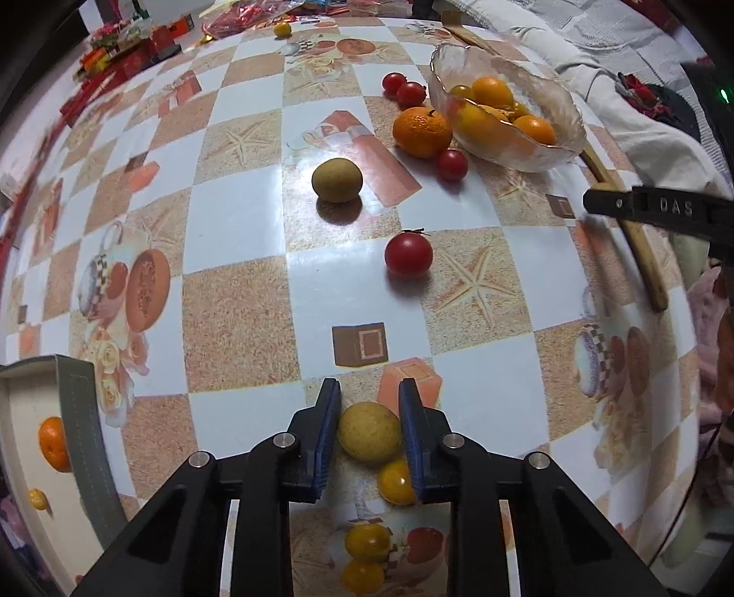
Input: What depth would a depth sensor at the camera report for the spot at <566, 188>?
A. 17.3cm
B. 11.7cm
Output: A.
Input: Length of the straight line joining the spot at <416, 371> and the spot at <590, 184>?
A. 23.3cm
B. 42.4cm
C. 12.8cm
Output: A.
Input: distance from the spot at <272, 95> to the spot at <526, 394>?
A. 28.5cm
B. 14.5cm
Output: A.
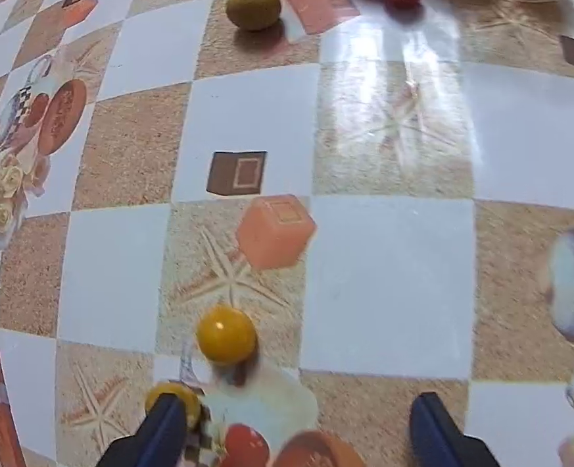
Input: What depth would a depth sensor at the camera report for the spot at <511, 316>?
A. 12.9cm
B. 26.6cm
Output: A.
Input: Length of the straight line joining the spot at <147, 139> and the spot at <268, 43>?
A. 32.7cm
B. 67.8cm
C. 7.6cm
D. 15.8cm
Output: C.
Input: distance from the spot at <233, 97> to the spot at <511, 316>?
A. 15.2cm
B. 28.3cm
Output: A.
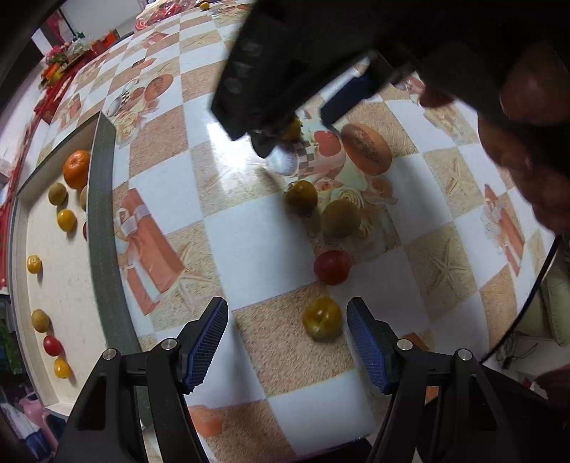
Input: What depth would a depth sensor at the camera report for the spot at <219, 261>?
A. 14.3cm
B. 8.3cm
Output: A.
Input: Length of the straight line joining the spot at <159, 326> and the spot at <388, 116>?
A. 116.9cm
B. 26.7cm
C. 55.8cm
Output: B.
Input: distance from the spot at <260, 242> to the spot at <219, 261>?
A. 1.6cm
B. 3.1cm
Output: B.
